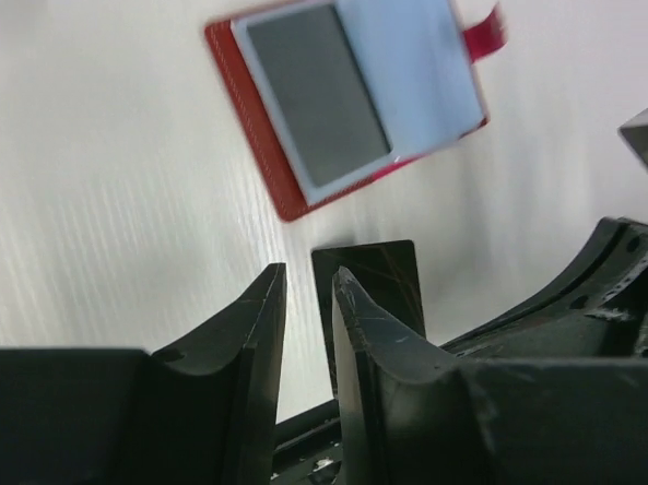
Operator: gripper has to go left to reach the wallet? Reply YES or NO.
Robot: NO
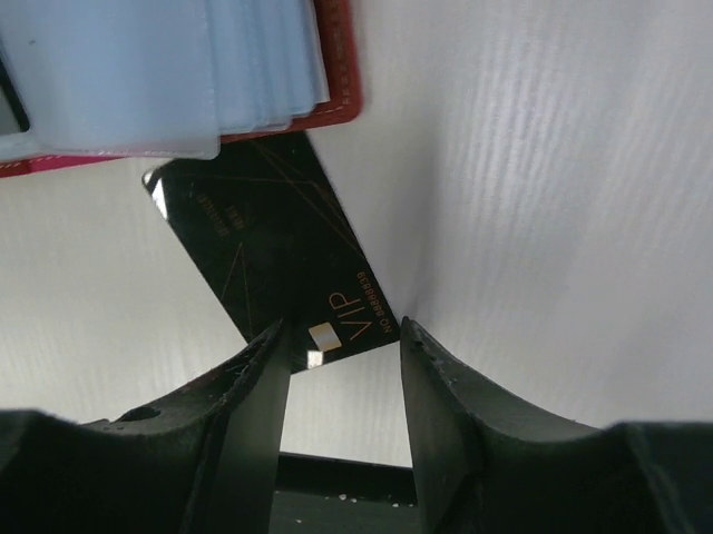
Operator: gripper has to go left to reach the black card at pixel (256, 214)? Reply YES or NO.
Robot: YES
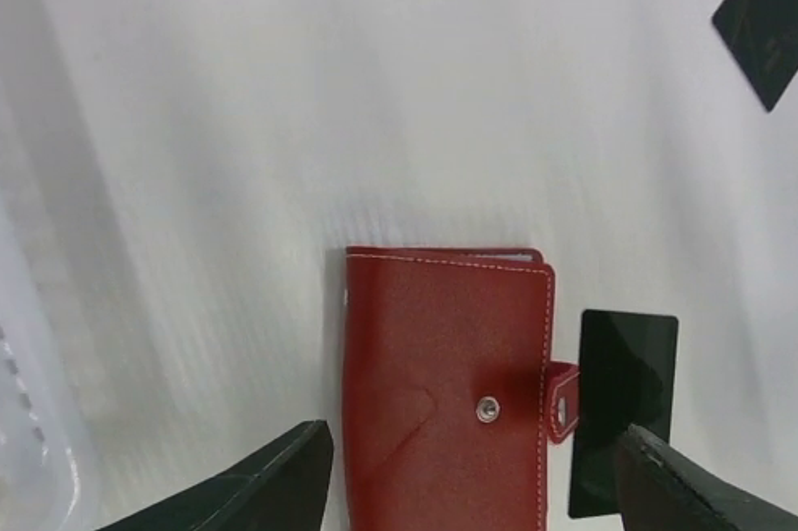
Operator: gripper has to go left to reach the thin black rectangular card at pixel (627, 348)? Reply YES or NO.
Robot: NO
